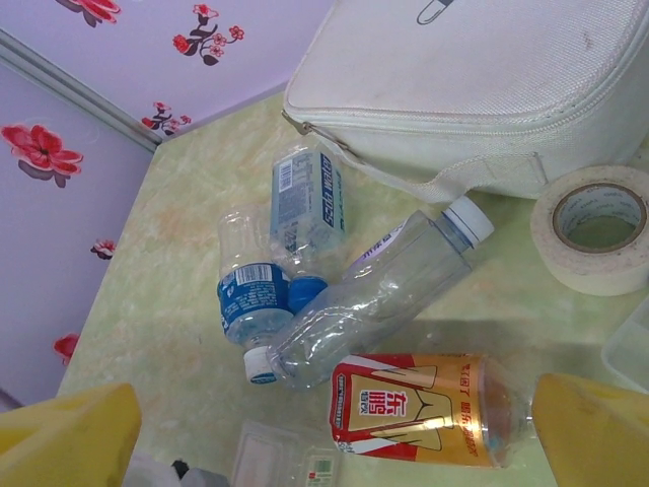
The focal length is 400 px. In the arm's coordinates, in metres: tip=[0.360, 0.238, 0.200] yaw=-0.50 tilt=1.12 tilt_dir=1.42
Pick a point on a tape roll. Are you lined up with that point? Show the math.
Tape roll: at (602, 261)
Where the gripper would land if lowered straight down: (510, 446)
Offset right in the picture ≈ 0.069 m
Offset up in the picture ≈ 0.081 m
Picture right, in the arm's axes = (cos(yaw), sin(yaw)) = (cos(-0.50), sin(-0.50)) = (0.878, -0.479)
Picture up, in the arm's axes = (-sin(yaw), cos(yaw)) = (0.479, 0.878)
Move = offset right × picture right + offset up × picture up = 0.069 × (0.878, -0.479) + 0.081 × (0.479, 0.878) = (0.099, 0.038) m
Target = tip + move = (0.360, 0.238) + (0.099, 0.038) = (0.459, 0.276) m
Distance to move = √(0.099² + 0.038²) = 0.106 m
Lined up (within 0.02 m)? 0.106 ≥ 0.02, so no
